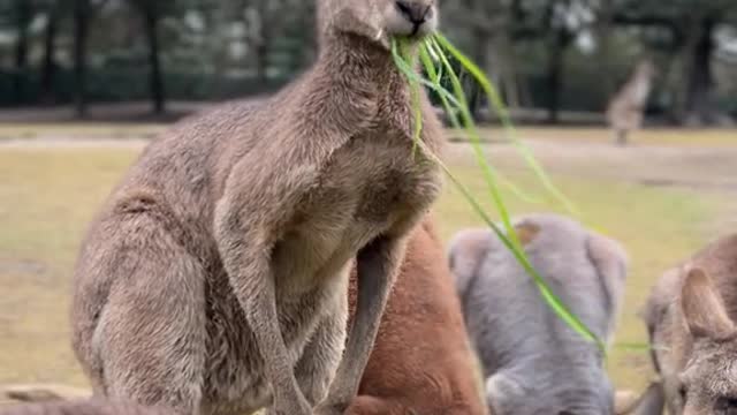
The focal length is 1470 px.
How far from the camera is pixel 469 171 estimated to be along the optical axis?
1085 cm

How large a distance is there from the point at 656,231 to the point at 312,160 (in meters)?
10.1

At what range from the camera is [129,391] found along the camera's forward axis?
3418mm

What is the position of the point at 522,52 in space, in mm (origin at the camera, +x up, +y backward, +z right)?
(4388, -41562, 4355)

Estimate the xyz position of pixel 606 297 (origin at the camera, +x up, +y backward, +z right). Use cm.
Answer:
(-36, -584, 95)

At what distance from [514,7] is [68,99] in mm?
12866

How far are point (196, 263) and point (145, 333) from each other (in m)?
0.20

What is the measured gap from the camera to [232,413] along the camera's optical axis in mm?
3678

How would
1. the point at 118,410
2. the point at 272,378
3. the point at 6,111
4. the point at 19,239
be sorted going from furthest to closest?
the point at 6,111
the point at 19,239
the point at 272,378
the point at 118,410

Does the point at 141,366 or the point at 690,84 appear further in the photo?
the point at 690,84

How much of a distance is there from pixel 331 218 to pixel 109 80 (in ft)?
132

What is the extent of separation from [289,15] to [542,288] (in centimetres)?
3695

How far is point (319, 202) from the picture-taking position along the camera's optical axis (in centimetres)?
308

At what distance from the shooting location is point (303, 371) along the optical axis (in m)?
3.66

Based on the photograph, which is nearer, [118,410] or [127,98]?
[118,410]

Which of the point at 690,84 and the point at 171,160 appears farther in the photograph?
the point at 690,84

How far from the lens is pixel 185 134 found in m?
3.68

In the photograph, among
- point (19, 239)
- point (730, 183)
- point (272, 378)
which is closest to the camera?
point (272, 378)

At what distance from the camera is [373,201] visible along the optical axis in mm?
3102

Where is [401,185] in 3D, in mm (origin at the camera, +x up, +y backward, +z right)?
(47, -3062, 69)

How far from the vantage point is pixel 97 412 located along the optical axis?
6.64 feet

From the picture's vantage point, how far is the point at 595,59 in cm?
4184

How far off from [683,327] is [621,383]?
207cm
